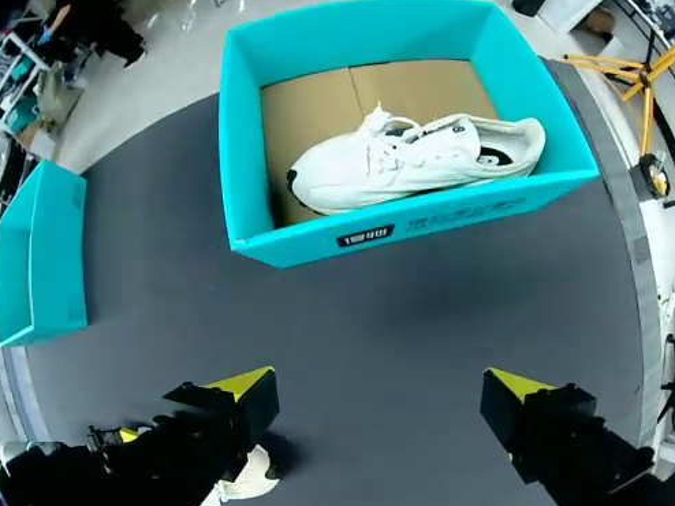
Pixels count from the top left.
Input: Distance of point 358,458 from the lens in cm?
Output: 30.9
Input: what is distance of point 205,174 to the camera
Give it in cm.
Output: 38.8
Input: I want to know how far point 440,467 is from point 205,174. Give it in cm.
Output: 53.6
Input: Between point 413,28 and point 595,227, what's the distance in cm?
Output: 42.2
